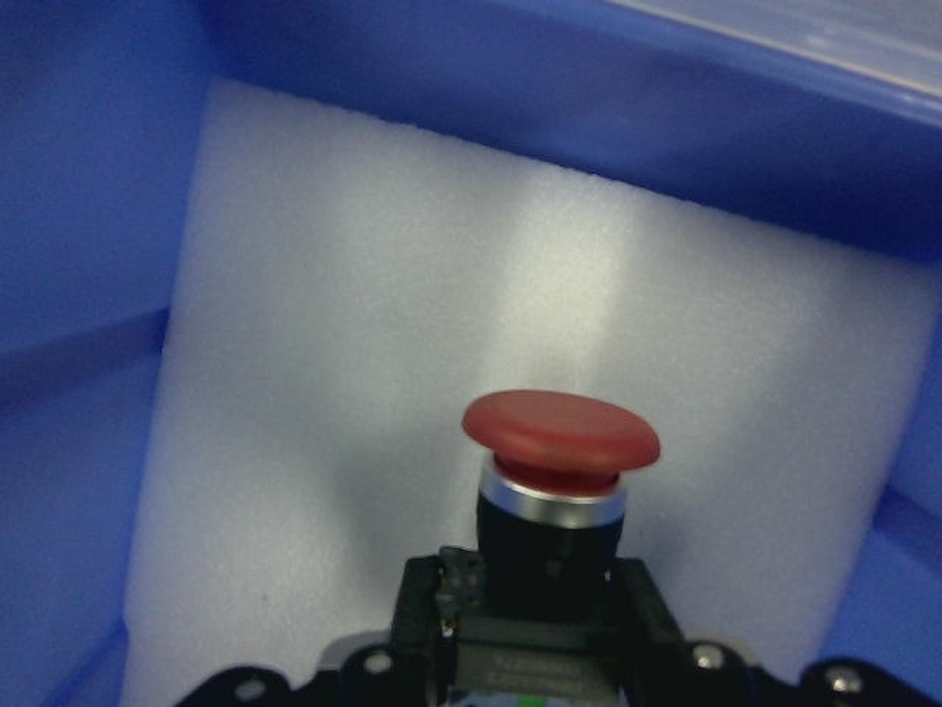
**Question:** Say how far the tool tip is from the red-capped button seen at x=567, y=442. (in centimeters) Return JSON.
**Answer:** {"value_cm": 5.5}

